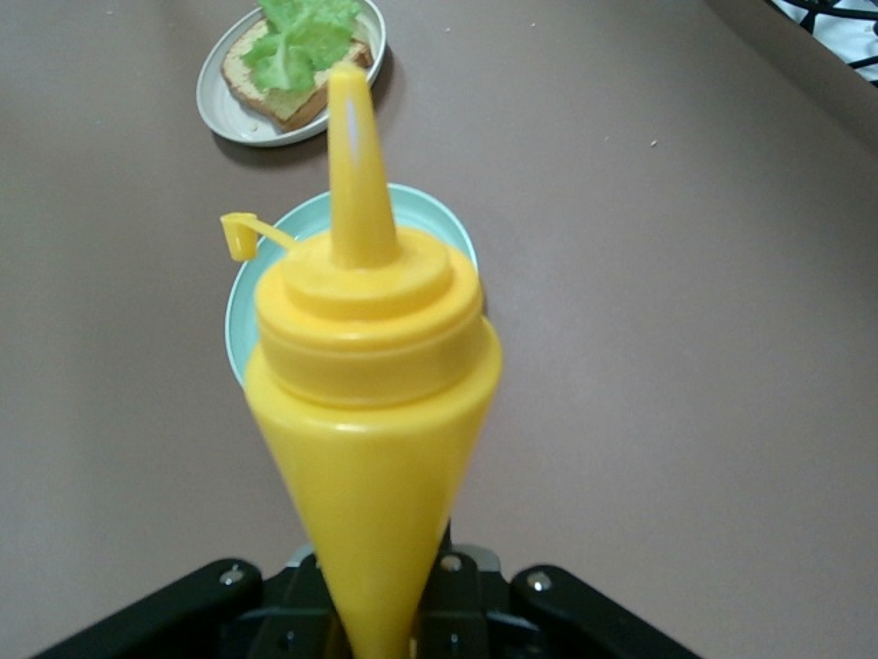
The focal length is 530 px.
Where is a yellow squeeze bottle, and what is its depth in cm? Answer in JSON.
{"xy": [373, 374], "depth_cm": 7.7}
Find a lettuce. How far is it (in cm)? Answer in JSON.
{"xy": [309, 35], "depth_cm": 49.5}
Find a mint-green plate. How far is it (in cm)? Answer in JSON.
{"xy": [416, 209], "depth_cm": 41.8}
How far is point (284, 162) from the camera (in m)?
0.496
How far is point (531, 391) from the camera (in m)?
0.358
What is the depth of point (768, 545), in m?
0.292
